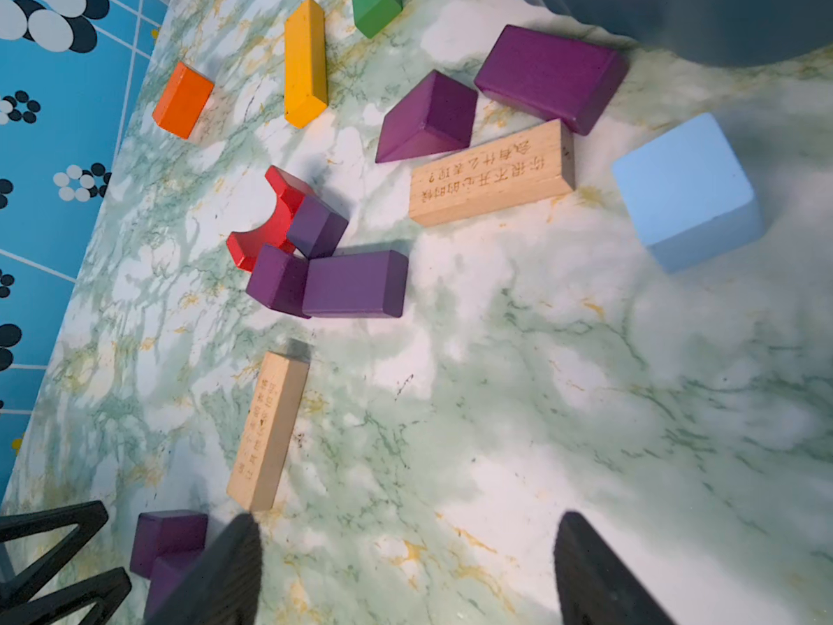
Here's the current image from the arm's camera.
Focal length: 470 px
(1) Reading the picture like a line of English text, which of the purple cube seen at <547, 75> or the red arch block seen at <291, 189> would you reach first?
Solution: the red arch block
(2) Seen from the camera, does reaching the purple cube seen at <547, 75> from its right put the hand between the red arch block seen at <291, 189> and the purple cube seen at <547, 75>?
Solution: no
(3) With a dark bar growing down from the image's top, would the purple cube seen at <547, 75> stay uncovered longer than the red arch block seen at <291, 189>?
Solution: no
(4) After a quarter turn clockwise of the image, which of the purple cube seen at <547, 75> or the red arch block seen at <291, 189> lies closer to the left edge?
Solution: the red arch block
